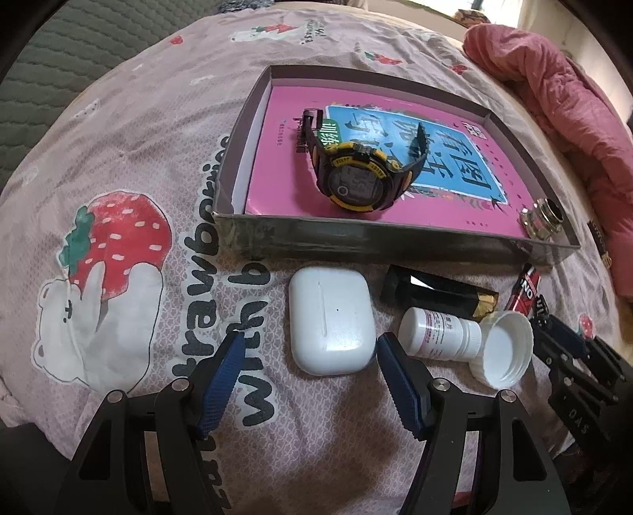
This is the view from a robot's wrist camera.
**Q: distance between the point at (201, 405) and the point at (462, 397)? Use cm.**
around 8.5cm

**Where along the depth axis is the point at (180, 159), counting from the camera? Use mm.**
around 162mm

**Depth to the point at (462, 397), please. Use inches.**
around 2.5in

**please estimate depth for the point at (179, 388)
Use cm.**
around 6.7cm

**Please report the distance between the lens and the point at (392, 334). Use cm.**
around 10.9cm

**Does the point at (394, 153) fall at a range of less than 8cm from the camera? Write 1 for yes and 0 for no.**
0

